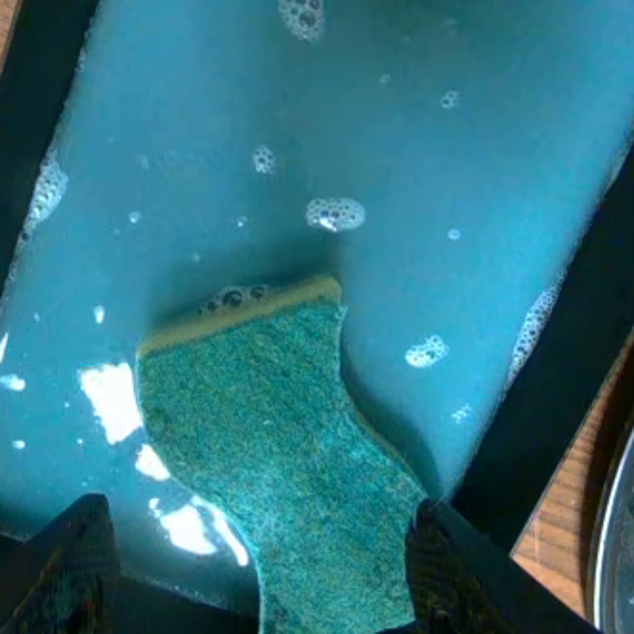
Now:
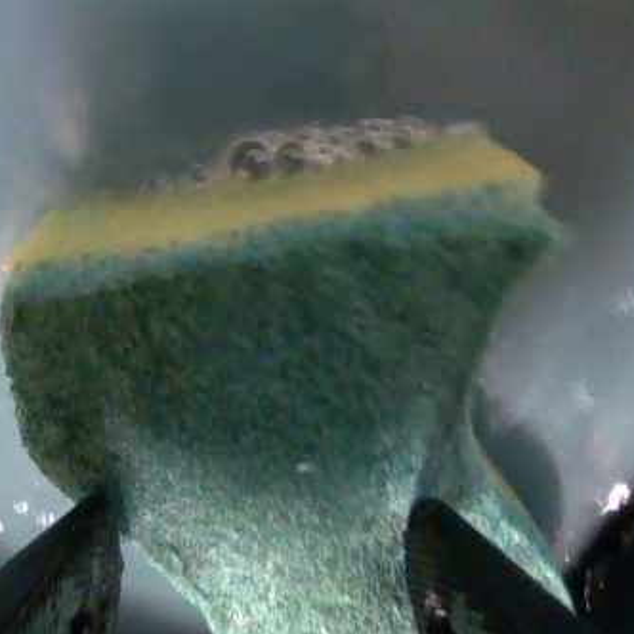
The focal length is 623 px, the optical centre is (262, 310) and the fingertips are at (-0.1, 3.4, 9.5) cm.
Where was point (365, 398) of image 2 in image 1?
[287, 388]
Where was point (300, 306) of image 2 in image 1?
[251, 351]
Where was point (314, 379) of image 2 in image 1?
[262, 381]
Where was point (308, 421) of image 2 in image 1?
[264, 401]
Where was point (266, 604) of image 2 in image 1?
[268, 513]
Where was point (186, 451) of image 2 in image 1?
[215, 424]
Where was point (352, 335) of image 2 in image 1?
[274, 361]
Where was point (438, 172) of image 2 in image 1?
[303, 293]
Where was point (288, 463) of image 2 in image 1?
[260, 421]
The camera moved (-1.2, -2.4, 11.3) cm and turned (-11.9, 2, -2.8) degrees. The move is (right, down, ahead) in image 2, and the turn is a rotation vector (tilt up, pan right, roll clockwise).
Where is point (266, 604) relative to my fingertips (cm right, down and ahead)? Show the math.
Match in image 1: (268, 513)
Lens distortion: small
Without the rotation = (268, 513) rotated by (11.9, -2, 2.8) degrees = (240, 377)
Parallax in y = 377 - 604 = -227 px
Pixels from centre = 377 - 310 = 67 px
Depth = (focal length * move down - pixels from centre * move ahead) / parallax = (623 * (-2.4) - 67 * 11.3) / (-227) = (-1495.2 - 757.1) / (-227) = -2252.3 / (-227) = 9.9 cm
Right of the camera = (x - centre x) * depth / focal length = (266 - 262) * 9.9 / 623 = 0.1 cm
Down from the camera = (y - centre y) * depth / focal length = (604 - 310) * 9.9 / 623 = 4.7 cm
Offset = (right, down, depth) - fingertips = (0.1, 4.7, 9.9) - (-0.1, 3.4, 9.5) = (0.2, 1.3, 0.4) cm
Is that point where the fingertips would close? maybe
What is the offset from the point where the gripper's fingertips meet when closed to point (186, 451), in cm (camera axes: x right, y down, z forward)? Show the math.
Match in image 1: (215, 424)
Lens distortion: small
Without the rotation = (215, 424) rotated by (11.9, -2, 2.8) degrees = (192, 291)
Parallax in y = 291 - 451 = -160 px
Pixels from centre = 291 - 310 = -19 px
Depth = (focal length * move down - pixels from centre * move ahead) / parallax = (623 * (-2.4) - (-19) * 11.3) / (-160) = (-1495.2 - (-214.7)) / (-160) = -1280.5 / (-160) = 8.0 cm
Right of the camera = (x - centre x) * depth / focal length = (186 - 262) * 8.0 / 623 = -1.0 cm
Down from the camera = (y - centre y) * depth / focal length = (451 - 310) * 8.0 / 623 = 1.8 cm
Offset = (right, down, depth) - fingertips = (-1.0, 1.8, 8.0) - (-0.1, 3.4, 9.5) = (-0.9, -1.6, -1.5) cm
Is that point where the fingertips would close? no
